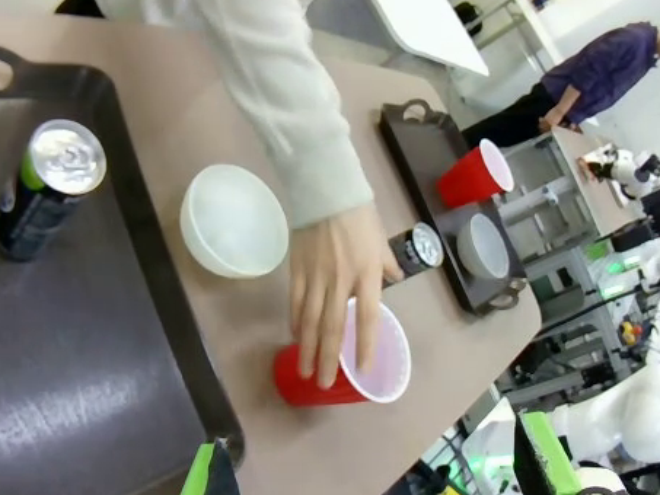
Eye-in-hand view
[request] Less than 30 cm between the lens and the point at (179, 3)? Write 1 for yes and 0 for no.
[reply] 0
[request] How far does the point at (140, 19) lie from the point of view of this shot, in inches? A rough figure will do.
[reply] 24 in
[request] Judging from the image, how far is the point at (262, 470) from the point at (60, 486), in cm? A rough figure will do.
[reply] 22 cm
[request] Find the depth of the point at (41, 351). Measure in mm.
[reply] 355 mm
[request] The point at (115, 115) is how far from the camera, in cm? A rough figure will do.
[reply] 48 cm
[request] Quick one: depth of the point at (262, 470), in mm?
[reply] 496 mm
